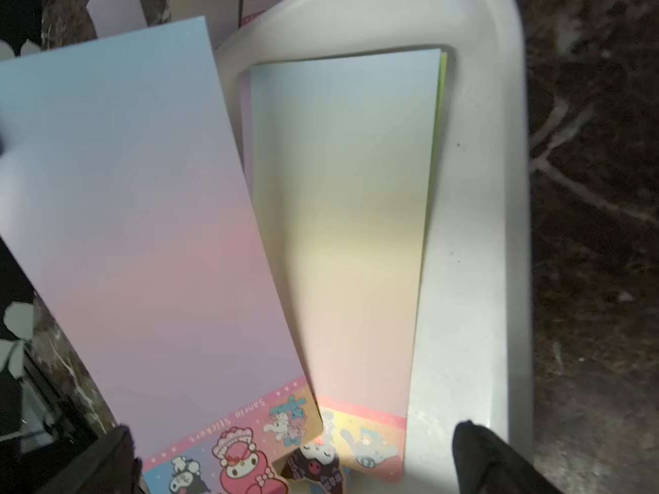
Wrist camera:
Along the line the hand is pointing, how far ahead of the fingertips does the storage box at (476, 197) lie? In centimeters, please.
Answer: roughly 8.9 centimeters
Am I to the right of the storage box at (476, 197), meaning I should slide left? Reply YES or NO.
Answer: NO
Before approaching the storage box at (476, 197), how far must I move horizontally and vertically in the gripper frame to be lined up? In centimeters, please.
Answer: right 8.3 centimeters and up 3.6 centimeters
